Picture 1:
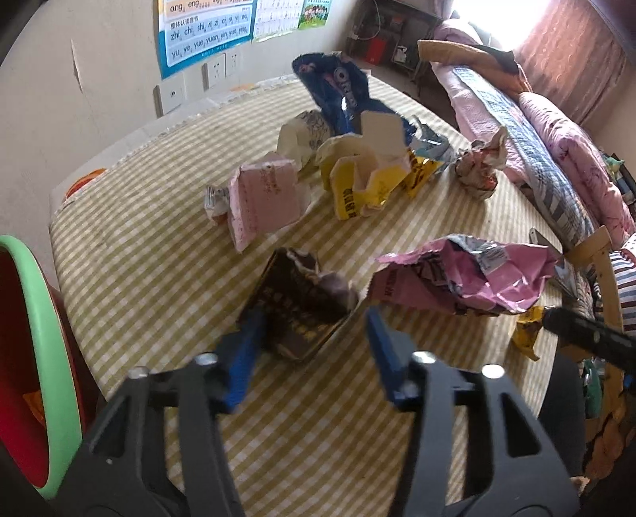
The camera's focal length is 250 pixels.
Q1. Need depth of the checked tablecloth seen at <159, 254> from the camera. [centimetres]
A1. About 14.3 cm.

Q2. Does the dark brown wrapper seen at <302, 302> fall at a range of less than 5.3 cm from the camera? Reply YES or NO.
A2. NO.

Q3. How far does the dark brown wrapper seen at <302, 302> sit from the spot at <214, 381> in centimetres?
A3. About 5.8 cm.

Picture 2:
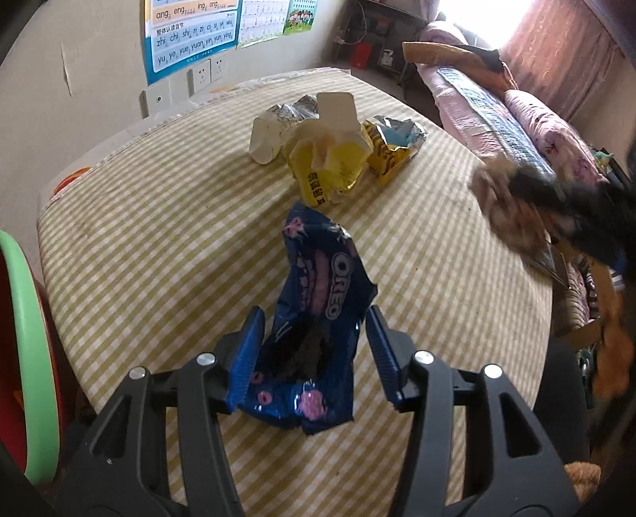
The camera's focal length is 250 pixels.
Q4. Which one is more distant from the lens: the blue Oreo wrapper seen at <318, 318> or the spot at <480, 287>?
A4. The spot at <480, 287>.

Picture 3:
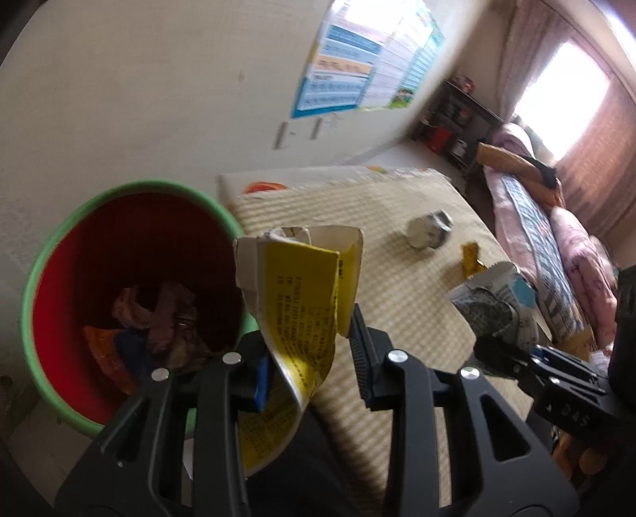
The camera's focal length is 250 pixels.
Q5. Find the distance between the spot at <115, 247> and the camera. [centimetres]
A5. About 22.1 cm.

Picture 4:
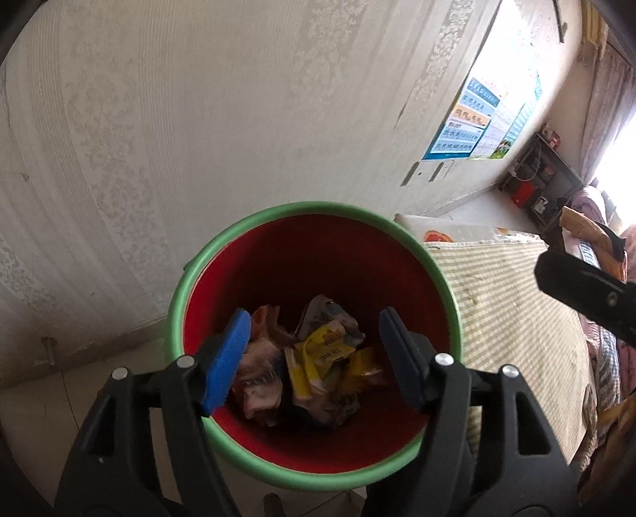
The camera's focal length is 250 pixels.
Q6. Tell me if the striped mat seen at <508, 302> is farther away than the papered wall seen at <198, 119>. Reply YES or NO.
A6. YES.

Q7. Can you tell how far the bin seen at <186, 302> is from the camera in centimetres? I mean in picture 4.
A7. About 15.3 cm.

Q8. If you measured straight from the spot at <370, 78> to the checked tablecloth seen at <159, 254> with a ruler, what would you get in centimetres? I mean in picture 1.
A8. About 44.1 cm.

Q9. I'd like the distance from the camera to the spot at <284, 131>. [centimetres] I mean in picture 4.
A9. About 30.6 cm.

